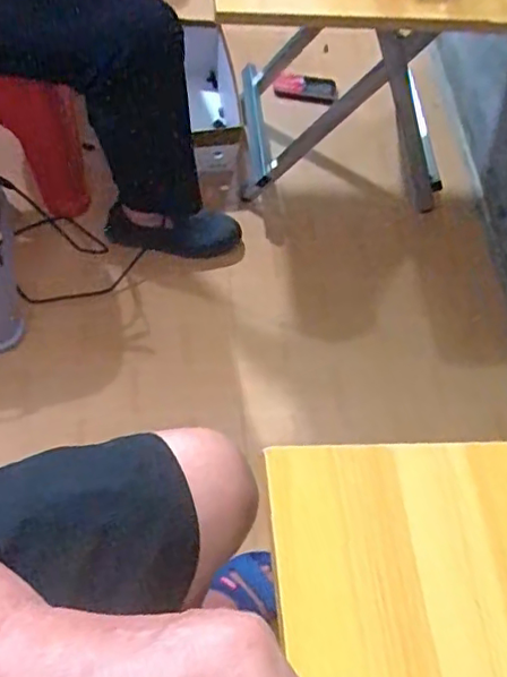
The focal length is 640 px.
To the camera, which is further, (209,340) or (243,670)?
(209,340)

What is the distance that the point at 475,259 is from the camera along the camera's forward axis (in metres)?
1.252

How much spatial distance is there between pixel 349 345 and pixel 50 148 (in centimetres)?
61.2

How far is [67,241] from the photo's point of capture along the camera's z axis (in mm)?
1118

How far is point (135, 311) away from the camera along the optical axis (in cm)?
110.3

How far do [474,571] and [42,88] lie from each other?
903 mm

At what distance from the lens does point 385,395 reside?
108.2cm

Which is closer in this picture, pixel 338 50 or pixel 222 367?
pixel 222 367

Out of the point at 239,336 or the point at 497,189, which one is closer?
the point at 239,336

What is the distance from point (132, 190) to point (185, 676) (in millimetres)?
1027

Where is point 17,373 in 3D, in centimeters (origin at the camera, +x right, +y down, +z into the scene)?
(-39.4, 5.8, 102.8)

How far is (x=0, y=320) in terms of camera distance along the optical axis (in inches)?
39.40

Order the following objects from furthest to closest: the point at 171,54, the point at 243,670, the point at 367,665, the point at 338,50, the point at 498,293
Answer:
the point at 338,50
the point at 498,293
the point at 171,54
the point at 367,665
the point at 243,670

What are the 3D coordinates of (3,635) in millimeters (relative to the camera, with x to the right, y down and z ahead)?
(-78, 93, 191)

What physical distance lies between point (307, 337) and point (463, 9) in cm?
53.3

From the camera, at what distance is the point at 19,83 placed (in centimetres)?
96.3

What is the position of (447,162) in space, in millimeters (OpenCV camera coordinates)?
(396, -363, 1383)

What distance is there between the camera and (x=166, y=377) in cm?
104.8

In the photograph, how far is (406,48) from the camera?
960 millimetres

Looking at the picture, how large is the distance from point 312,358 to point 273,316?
9.9 centimetres

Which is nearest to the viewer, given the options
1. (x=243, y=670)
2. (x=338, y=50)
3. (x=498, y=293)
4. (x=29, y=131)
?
(x=243, y=670)

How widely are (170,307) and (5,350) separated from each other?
0.290m

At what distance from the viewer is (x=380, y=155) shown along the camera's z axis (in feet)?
4.350
